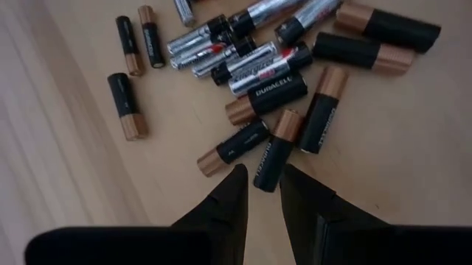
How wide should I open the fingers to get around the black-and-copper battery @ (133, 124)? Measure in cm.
1.3 centimeters.

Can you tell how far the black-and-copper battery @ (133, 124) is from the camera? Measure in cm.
16.4 centimeters.

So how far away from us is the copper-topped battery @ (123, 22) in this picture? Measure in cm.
17.0 centimeters.

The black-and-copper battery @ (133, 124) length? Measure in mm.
49 millimeters.

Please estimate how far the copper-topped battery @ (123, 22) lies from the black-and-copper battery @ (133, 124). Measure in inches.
3.0 inches.

